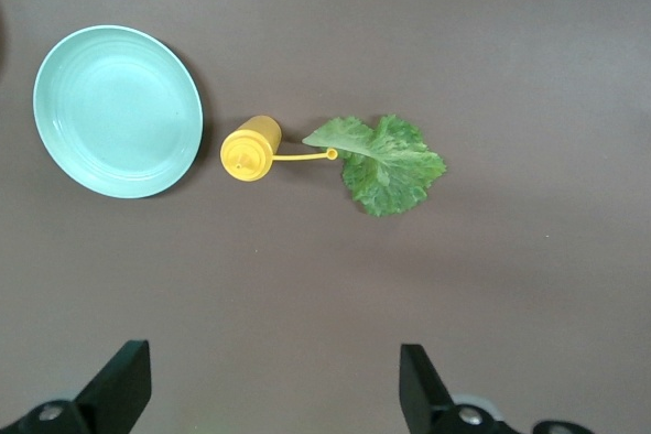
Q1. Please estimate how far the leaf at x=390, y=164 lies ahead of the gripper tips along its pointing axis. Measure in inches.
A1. Roughly 13.9 inches.

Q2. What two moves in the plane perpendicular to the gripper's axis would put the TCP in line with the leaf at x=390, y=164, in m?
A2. The gripper should go 0.114 meters to the right and 0.059 meters up.

